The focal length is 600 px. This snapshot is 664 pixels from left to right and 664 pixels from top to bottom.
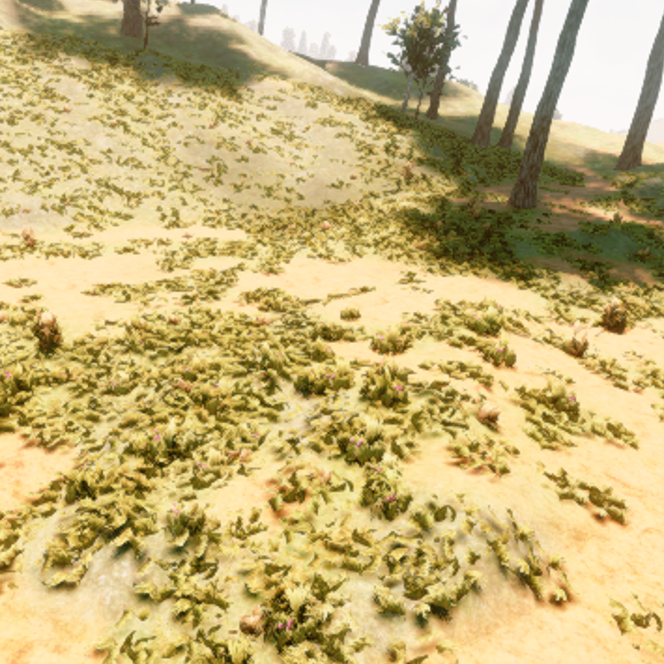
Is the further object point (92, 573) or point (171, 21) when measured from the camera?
point (171, 21)

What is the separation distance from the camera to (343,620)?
19.3 ft

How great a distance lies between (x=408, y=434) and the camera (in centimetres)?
866

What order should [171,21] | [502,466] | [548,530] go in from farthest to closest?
[171,21] → [502,466] → [548,530]

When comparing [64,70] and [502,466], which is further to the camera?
[64,70]

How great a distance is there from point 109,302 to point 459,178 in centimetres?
1969

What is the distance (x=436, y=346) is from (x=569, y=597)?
6165mm

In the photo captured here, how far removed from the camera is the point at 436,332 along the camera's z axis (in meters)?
12.7

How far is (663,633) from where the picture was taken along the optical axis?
6.26m

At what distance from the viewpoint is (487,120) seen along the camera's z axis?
3543 centimetres

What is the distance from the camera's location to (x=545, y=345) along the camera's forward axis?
1354cm

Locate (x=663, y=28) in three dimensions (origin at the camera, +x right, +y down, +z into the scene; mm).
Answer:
(17896, -16274, 35188)

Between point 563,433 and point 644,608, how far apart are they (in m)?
3.58

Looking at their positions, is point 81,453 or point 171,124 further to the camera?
point 171,124

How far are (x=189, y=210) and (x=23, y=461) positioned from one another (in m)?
16.8

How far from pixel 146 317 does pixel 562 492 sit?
986cm

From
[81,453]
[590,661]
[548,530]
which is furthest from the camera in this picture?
[81,453]

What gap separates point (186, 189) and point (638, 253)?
56.8ft

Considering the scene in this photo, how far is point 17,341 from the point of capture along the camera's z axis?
41.9 feet

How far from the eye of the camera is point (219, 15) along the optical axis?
44.4 meters

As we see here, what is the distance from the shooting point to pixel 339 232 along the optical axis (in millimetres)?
21122

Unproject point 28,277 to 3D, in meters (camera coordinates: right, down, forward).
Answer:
(-8.86, -1.53, 17.23)

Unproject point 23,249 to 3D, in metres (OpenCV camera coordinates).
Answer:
(-10.11, -2.63, 19.37)
